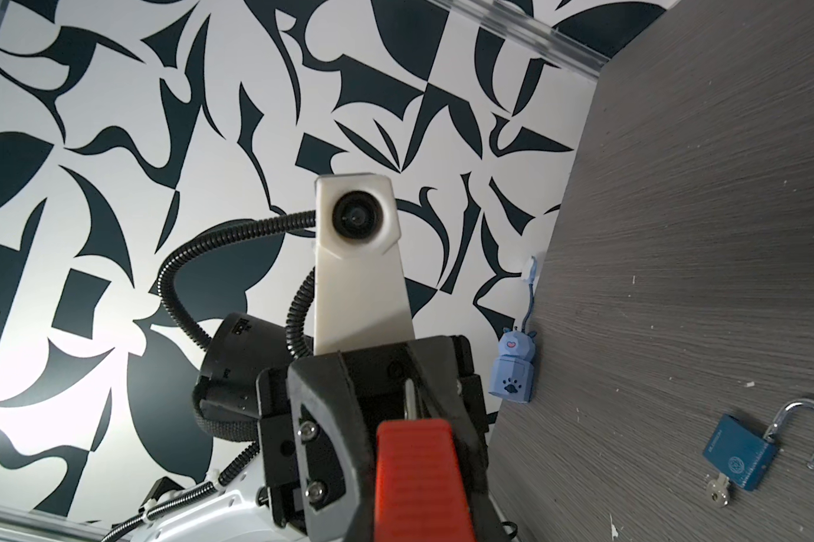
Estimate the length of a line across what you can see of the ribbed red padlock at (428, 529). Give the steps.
Actual size ≈ 1.9 cm
Edge pixels: (374, 529), (473, 529)
Apparent size = 473 - 374 = 99 px
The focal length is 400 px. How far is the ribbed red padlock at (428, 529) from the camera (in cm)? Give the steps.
Distance = focal length · actual size / apparent size = 400 · 1.9 / 99 = 7.7 cm
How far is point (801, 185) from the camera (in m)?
0.303
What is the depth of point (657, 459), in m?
0.352
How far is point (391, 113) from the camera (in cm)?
71.9
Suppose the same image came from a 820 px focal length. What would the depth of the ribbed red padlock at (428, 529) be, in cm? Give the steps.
Distance = focal length · actual size / apparent size = 820 · 1.9 / 99 = 15.7 cm
